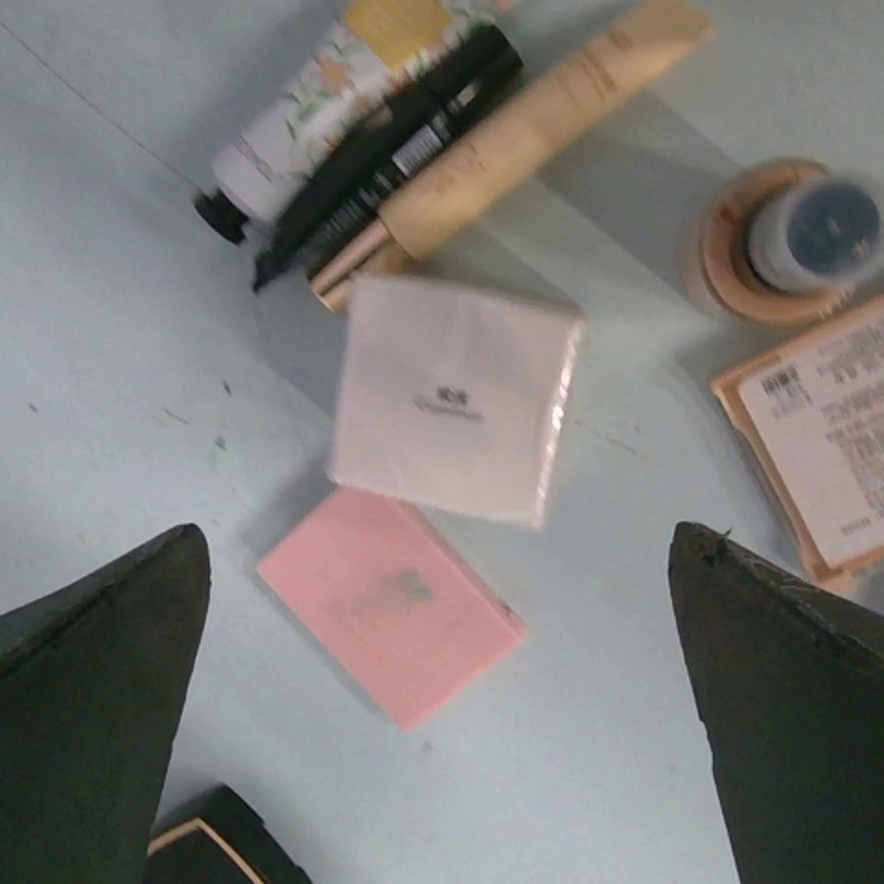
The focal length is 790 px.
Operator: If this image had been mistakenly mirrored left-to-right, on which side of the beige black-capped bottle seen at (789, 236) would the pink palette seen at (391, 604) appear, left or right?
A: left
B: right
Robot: B
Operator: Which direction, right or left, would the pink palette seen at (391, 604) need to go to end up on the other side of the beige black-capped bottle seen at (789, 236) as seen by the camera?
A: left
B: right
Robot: B
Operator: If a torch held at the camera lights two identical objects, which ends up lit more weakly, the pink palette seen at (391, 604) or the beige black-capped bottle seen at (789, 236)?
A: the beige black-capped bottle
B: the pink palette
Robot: B
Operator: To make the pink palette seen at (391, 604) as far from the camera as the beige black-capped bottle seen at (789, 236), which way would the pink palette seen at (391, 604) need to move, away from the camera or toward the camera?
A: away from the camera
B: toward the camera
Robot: B
